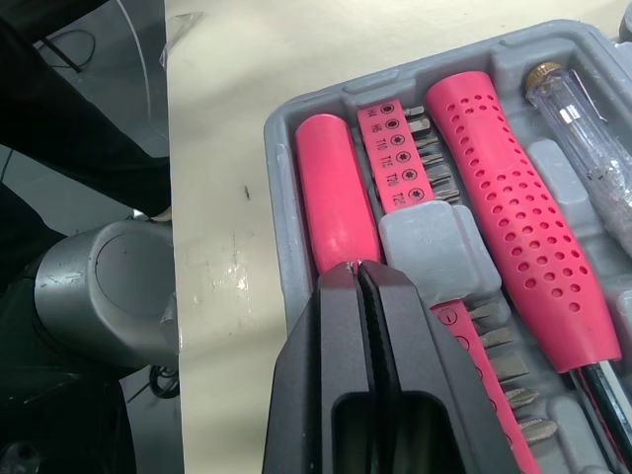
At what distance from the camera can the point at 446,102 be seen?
0.445 feet

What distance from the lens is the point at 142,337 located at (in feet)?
0.735

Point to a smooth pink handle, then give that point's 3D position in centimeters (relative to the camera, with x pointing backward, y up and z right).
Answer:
[335,187], at (-12.4, 1.6, 0.6)

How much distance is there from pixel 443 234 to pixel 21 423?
19.1 cm

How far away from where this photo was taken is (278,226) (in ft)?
0.405

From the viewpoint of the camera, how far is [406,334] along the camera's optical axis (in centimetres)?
6.6

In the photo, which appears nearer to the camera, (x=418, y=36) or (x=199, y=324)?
(x=199, y=324)

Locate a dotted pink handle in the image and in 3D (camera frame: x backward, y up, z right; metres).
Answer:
[513, 197], at (-0.113, 0.012, 0.058)

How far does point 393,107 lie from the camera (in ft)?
0.469

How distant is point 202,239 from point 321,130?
0.211 feet

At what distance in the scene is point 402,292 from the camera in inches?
3.12

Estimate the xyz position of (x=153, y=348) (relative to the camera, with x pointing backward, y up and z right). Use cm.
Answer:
(-23.1, -6.7, -9.7)

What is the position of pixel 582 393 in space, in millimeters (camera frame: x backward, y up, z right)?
(-94, -39, 66)

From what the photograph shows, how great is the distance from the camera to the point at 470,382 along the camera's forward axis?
0.061 metres

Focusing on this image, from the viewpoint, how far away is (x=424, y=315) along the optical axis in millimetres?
72

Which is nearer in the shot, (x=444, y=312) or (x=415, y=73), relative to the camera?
(x=444, y=312)

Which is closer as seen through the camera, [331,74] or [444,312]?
[444,312]

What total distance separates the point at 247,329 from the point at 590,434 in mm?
100

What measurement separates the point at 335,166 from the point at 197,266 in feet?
0.221
